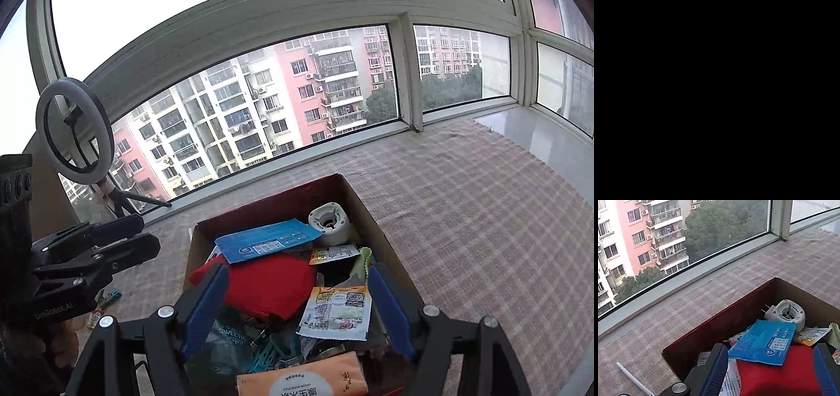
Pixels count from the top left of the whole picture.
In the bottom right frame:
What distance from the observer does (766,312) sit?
354mm

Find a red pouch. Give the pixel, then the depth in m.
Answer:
[777,381], 0.187 m

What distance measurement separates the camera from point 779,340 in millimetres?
254

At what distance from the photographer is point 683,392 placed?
79mm

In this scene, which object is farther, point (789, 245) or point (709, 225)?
point (789, 245)

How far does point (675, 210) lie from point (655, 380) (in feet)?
1.230

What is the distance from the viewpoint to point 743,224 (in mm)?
618

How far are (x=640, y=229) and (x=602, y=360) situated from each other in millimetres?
295

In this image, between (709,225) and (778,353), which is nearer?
(778,353)

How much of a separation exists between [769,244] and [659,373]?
0.540m

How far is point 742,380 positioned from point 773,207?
61.1cm

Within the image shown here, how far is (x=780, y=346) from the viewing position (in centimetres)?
23.9

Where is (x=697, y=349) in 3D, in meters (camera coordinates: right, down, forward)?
(-0.037, 0.079, 0.313)

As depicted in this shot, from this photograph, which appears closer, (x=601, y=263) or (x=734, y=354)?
(x=734, y=354)

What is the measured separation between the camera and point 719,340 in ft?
1.111

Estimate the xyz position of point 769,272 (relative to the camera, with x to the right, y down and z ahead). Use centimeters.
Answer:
(13.9, -7.0, 54.2)

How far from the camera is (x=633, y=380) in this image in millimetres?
330

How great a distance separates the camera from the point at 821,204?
2.778 ft

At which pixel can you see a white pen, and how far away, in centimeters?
[633,377], 33.3 centimeters
